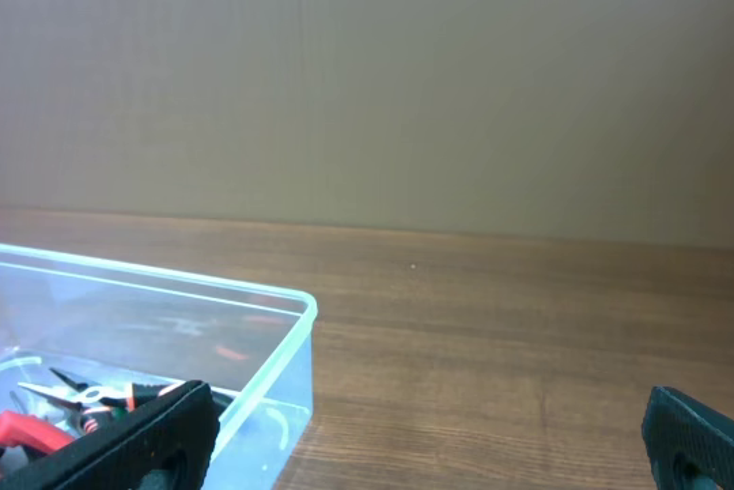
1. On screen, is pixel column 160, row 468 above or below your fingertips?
Below.
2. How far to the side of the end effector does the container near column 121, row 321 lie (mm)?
249 mm to the left.
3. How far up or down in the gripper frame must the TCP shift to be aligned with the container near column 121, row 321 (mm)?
132 mm down.
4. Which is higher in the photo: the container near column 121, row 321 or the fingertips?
The container near column 121, row 321.
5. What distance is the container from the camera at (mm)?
351 mm.
